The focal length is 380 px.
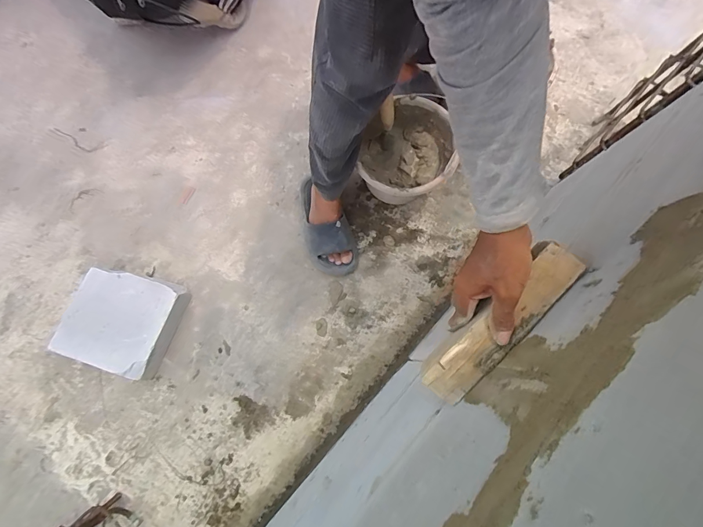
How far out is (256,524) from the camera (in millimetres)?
793

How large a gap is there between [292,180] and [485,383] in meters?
0.732

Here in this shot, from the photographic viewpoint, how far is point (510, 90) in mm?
302

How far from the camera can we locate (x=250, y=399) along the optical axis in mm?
852

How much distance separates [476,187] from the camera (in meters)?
0.360

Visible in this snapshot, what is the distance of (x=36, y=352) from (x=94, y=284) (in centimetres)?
24.1

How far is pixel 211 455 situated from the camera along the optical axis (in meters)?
0.826

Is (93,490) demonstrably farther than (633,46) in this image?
No

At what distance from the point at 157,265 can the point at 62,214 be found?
28.8 cm

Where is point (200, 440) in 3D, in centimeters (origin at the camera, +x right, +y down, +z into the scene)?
(-33.4, 39.4, 83.3)

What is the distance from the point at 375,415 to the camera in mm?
707

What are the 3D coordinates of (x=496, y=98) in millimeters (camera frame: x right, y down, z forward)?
(117, -132, 301)

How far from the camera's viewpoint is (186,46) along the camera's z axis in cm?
103.0

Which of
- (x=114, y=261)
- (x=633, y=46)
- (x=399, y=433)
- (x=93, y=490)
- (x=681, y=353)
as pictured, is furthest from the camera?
(x=633, y=46)

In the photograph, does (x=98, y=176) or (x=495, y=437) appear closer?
(x=495, y=437)

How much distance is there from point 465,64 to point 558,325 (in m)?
0.244

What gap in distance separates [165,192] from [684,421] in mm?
1032

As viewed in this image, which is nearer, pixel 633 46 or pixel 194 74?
pixel 194 74

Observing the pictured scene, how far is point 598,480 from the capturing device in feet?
0.619

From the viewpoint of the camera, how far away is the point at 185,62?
1022 millimetres

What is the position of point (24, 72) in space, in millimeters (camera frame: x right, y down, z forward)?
(-886, -518, 1017)

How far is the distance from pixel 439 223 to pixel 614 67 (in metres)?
0.805

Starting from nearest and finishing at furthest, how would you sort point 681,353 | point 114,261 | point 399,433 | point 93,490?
1. point 681,353
2. point 399,433
3. point 93,490
4. point 114,261
